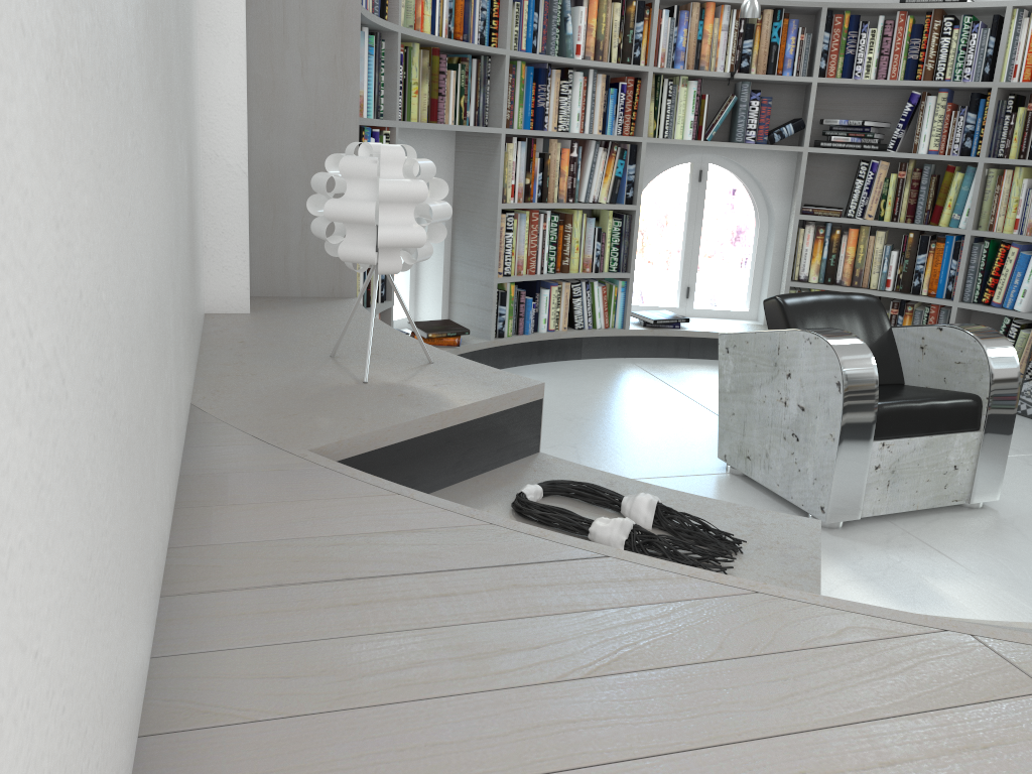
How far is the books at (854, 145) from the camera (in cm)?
516.9
